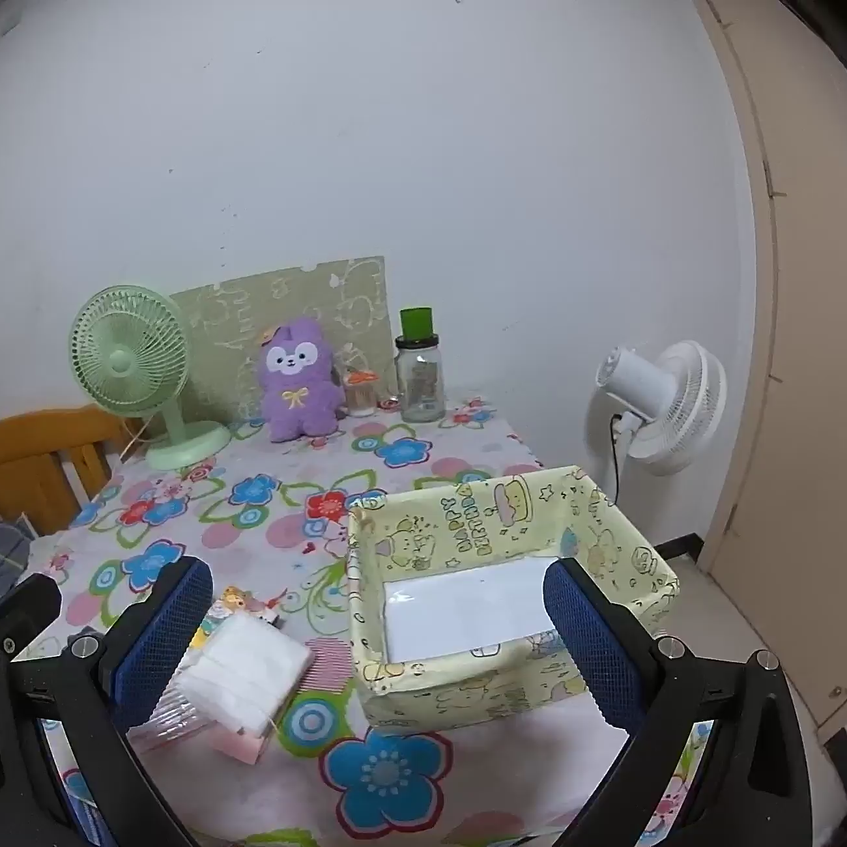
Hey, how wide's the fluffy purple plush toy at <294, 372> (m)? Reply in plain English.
Measured across, the fluffy purple plush toy at <294, 372> comes to 0.125m.

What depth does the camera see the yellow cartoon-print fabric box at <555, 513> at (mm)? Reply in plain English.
Looking through the camera, the yellow cartoon-print fabric box at <555, 513> is about 317mm away.

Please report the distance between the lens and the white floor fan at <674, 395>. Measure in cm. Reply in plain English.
The distance from the camera to the white floor fan at <674, 395> is 60.8cm.

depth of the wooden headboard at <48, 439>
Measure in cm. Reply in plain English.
The wooden headboard at <48, 439> is at a depth of 73.2cm.

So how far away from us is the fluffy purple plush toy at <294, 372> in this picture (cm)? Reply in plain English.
The depth of the fluffy purple plush toy at <294, 372> is 65.2cm.

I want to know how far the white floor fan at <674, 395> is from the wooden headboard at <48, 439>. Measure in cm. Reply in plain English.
The white floor fan at <674, 395> and the wooden headboard at <48, 439> sit about 136.9cm from each other.

